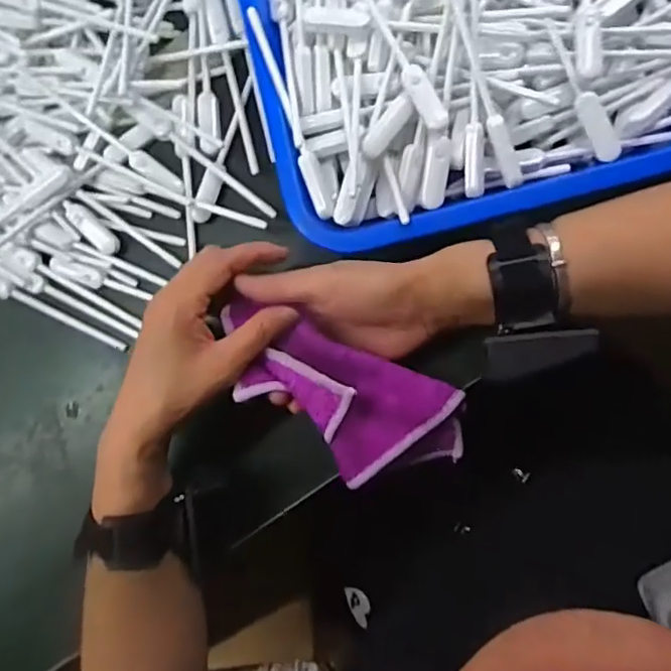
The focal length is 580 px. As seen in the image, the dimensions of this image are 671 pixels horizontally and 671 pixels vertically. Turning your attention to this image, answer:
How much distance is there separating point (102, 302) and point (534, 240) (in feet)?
1.028

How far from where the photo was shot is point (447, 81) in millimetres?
363

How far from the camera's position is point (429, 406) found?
0.383 m

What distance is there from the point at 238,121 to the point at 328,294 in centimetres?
16.3

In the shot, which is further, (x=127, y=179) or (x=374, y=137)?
(x=127, y=179)

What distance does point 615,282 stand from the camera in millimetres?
369

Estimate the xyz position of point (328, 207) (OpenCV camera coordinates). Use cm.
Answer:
(-0.4, -8.5, 38.7)

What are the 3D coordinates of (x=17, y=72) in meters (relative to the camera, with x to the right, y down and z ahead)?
(-0.233, -0.193, 0.429)

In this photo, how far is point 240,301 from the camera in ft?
1.266

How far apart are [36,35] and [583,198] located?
407 mm

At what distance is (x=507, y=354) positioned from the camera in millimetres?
362

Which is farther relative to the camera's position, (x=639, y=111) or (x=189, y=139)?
(x=189, y=139)

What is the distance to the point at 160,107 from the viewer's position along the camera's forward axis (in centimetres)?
42.5

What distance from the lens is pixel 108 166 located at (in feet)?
1.412

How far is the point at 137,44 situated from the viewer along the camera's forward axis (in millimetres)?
413

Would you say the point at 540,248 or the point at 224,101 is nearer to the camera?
the point at 540,248

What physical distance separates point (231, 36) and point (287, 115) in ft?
0.327

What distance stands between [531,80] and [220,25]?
8.96 inches

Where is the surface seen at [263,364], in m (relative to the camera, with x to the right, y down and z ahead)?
(-0.046, 0.018, 0.375)

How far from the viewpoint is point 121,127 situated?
1.448 ft

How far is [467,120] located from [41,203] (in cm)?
30.8
